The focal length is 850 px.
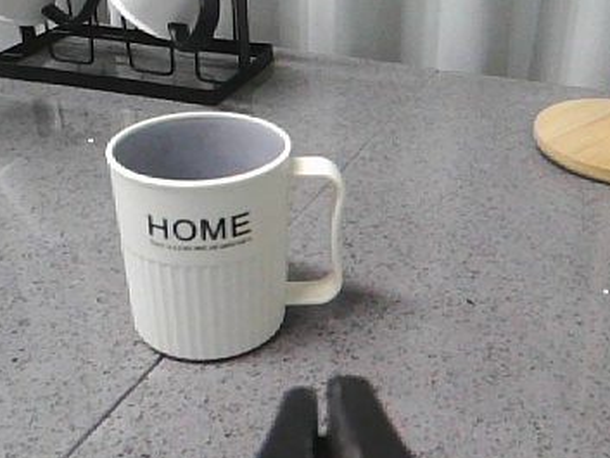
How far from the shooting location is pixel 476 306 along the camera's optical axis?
441 millimetres

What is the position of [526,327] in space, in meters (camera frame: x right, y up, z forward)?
(0.111, -0.049, 0.427)

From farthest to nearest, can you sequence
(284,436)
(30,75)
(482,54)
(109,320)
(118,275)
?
(482,54) > (30,75) > (118,275) > (109,320) > (284,436)

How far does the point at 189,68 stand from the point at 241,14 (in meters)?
0.07

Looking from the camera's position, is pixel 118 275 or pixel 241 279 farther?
pixel 118 275

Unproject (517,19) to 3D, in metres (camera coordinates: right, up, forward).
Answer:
(0.195, 0.192, 0.779)

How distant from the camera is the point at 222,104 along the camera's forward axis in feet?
2.26

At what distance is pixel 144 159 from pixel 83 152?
0.728ft

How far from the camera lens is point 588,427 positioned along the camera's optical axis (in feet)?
1.20

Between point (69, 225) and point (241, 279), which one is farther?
point (69, 225)

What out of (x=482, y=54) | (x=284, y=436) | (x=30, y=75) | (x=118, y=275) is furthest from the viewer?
(x=482, y=54)

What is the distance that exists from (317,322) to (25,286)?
0.16 m

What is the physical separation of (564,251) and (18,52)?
52.7cm

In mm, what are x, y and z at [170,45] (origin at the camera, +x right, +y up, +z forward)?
(-125, 170, 787)

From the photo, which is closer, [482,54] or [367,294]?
[367,294]

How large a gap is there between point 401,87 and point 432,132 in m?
0.10

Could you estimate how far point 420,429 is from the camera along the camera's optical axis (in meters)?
0.36

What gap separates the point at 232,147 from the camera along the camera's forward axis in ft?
1.35

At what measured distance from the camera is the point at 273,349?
40.9 centimetres

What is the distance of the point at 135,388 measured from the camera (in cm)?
38.5

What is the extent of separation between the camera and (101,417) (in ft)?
1.21

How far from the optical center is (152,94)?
2.292 feet

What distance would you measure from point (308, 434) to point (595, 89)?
698 millimetres
